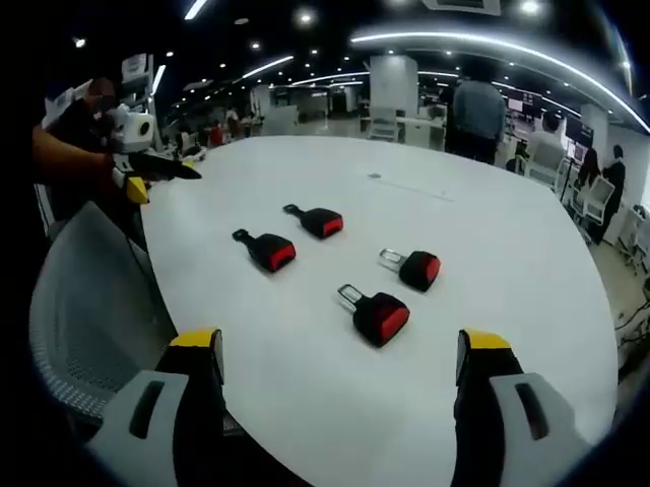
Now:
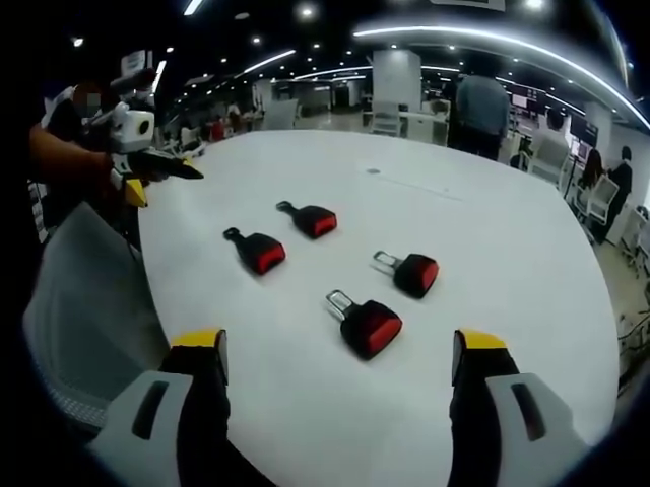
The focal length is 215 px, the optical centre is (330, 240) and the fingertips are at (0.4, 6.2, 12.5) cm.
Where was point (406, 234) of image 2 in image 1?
[408, 234]
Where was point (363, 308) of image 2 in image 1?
[373, 300]
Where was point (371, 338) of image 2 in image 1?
[382, 326]
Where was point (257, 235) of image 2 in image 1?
[267, 236]
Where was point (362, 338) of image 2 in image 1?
[373, 327]
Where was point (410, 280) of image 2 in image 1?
[415, 275]
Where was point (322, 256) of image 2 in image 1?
[331, 254]
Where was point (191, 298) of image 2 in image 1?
[202, 295]
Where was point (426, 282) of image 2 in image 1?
[429, 276]
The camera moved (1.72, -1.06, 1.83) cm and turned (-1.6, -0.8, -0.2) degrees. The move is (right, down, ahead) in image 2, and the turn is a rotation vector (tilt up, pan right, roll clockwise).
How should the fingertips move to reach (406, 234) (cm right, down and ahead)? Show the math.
In image 1: (408, 234)
Lens distortion: small
Corrected for the turn = (408, 234) rotated by (1.6, 0.8, 0.2) degrees = (412, 228)
Shift in x = 412 − 406 = 6 px, too small to triangulate
Estimated depth ≈ 34.7 cm
Right of the camera ≈ 12.9 cm
Down from the camera ≈ -0.9 cm
Offset = (right, down, depth) − fingertips = (12.9, -0.9, 34.7) − (0.4, 6.2, 12.5) = (12.5, -7.1, 22.2) cm
Between the fingers? no
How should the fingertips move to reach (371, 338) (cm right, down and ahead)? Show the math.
In image 1: (382, 326)
Lens distortion: too large to triangulate
Estimated depth ≈ 18.0 cm
Right of the camera ≈ 3.7 cm
Down from the camera ≈ 9.0 cm
Offset = (right, down, depth) − fingertips = (3.7, 9.0, 18.0) − (0.4, 6.2, 12.5) = (3.3, 2.8, 5.5) cm
Between the fingers? no
